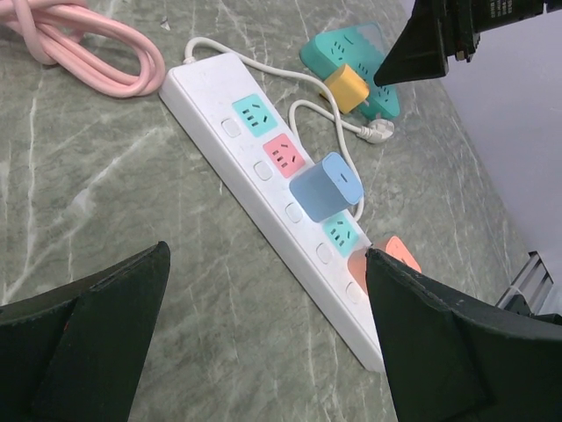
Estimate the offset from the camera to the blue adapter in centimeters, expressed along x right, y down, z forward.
[3.5, -1.9, 26.0]
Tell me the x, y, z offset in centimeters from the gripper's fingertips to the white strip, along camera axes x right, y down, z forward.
[-0.6, -3.6, 11.9]
